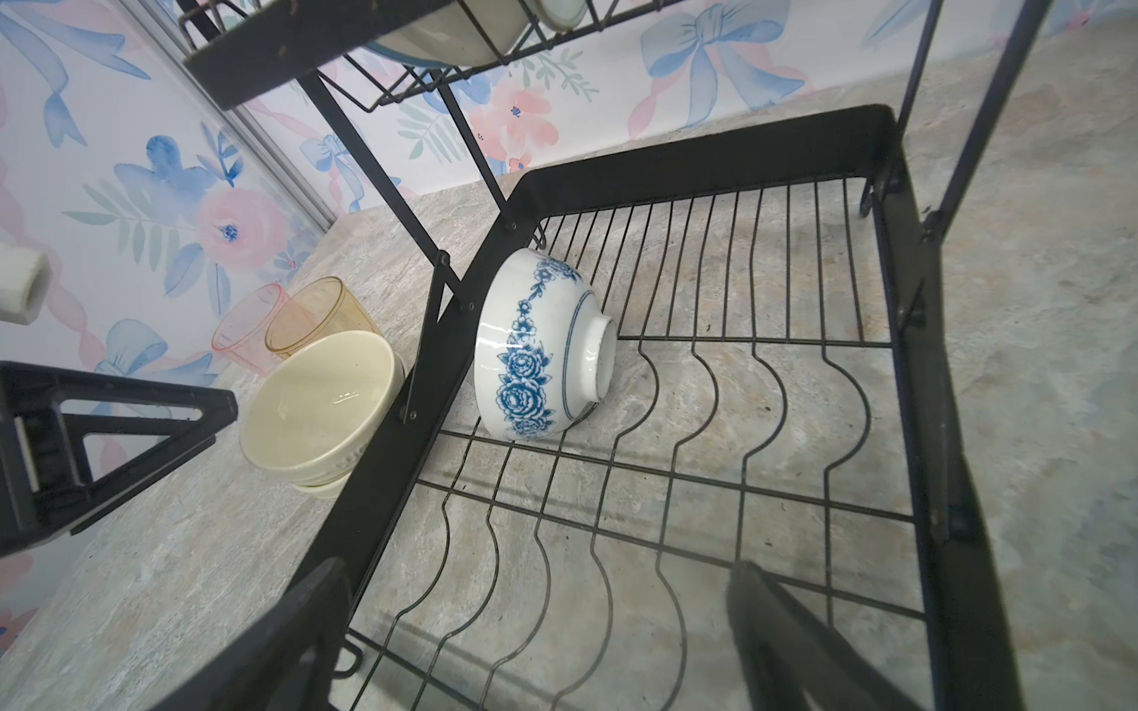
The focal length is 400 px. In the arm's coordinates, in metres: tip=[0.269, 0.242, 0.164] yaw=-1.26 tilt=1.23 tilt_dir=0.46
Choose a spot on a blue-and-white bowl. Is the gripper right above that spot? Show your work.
Blue-and-white bowl: pixel (536, 351)
Going straight down, the gripper lands at: (650, 662)
Offset right in the image ≈ -0.018 m
Offset up in the image ≈ 0.112 m
Image right, in the arm's axes = (cos(yaw), sin(yaw)) = (cos(-1.26), sin(-1.26)) = (0.306, -0.952)
Image up, in the arm's axes = (-sin(yaw), cos(yaw)) = (0.952, 0.306)
Move = offset right × image right + offset up × image up = -0.018 × (0.306, -0.952) + 0.112 × (0.952, 0.306) = (0.101, 0.051) m
Goal = tip + move = (0.269, 0.242) + (0.101, 0.051) = (0.370, 0.293) m
Distance to move = √(0.101² + 0.051²) = 0.113 m
Lined up (within 0.02 m)? 0.113 ≥ 0.02, so no
